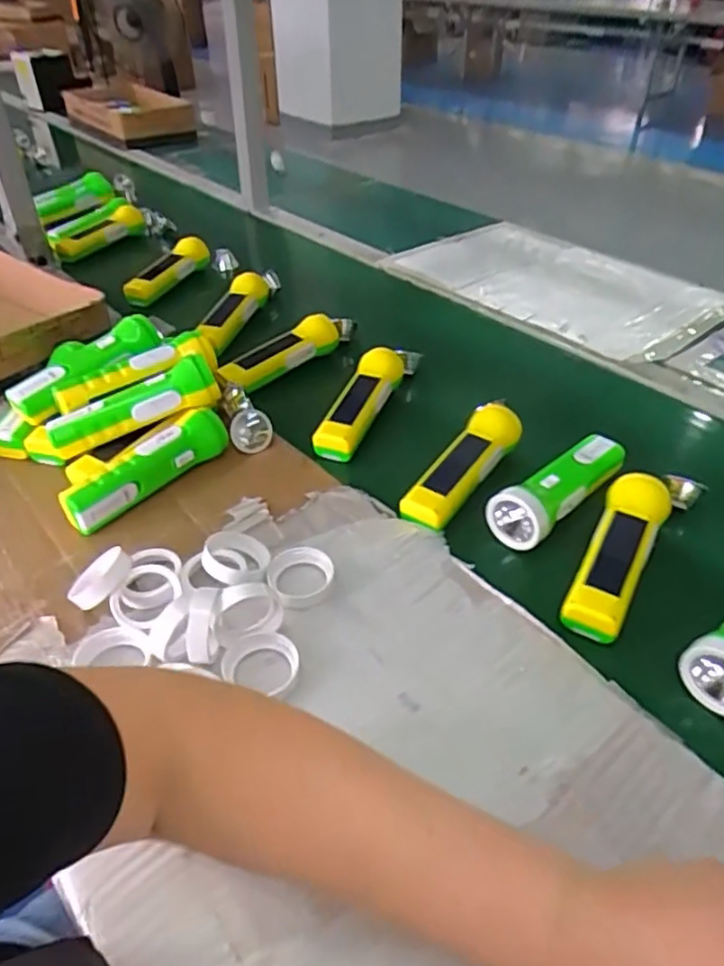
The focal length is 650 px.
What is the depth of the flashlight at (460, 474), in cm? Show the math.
Endpoints: (510, 409), (416, 523)
Real size: about 13.8 cm
Size in the image = sqrt((510 - 416)^2 + (523 - 409)^2) = 148 px
Distance = focal length * real size / size in the image = 650 * 13.8 / 148 = 60.6 cm
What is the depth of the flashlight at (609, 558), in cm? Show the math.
Endpoints: (650, 475), (582, 636)
Real size: about 14.0 cm
Size in the image = sqrt((650 - 582)^2 + (636 - 475)^2) = 175 px
Distance = focal length * real size / size in the image = 650 * 14.0 / 175 = 52.0 cm
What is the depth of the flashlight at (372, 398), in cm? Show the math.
Endpoints: (401, 349), (321, 459)
Real size: about 14.7 cm
Size in the image = sqrt((401 - 321)^2 + (459 - 349)^2) = 136 px
Distance = focal length * real size / size in the image = 650 * 14.7 / 136 = 70.3 cm
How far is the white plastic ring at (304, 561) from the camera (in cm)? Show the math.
Endpoints: (266, 575), (334, 575)
Real size: about 5.6 cm
Size in the image = 334 - 266 = 68 px
Distance = focal length * real size / size in the image = 650 * 5.6 / 68 = 53.5 cm
